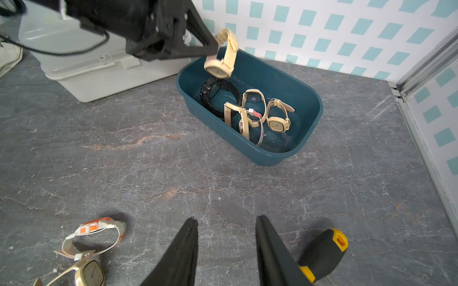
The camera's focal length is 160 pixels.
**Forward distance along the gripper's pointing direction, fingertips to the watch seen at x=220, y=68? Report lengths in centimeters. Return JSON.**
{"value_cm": 17.0}

